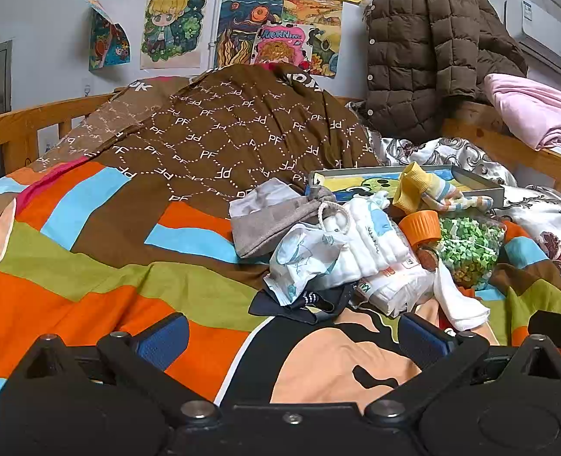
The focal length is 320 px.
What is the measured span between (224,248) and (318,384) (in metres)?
0.236

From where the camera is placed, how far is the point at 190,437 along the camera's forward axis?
50 millimetres

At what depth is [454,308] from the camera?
315mm

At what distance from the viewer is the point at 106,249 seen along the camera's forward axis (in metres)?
0.326

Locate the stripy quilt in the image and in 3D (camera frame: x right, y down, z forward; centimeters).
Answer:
[73, 284], at (-19.3, 5.0, 25.4)

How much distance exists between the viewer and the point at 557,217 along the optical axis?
40.6 cm

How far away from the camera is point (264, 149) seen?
784mm

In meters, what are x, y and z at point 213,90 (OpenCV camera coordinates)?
(-0.200, -0.409, 0.897)

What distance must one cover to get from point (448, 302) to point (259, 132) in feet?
2.056

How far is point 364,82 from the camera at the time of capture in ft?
4.433

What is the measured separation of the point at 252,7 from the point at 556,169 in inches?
50.54

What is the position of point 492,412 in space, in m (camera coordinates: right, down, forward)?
(0.043, 0.037, 0.047)

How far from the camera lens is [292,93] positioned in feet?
3.060

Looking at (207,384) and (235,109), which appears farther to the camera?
(235,109)

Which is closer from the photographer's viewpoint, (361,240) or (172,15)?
(361,240)

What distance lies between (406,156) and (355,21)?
78.6 cm

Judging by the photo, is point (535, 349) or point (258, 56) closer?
point (535, 349)

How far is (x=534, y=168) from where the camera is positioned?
56.8cm
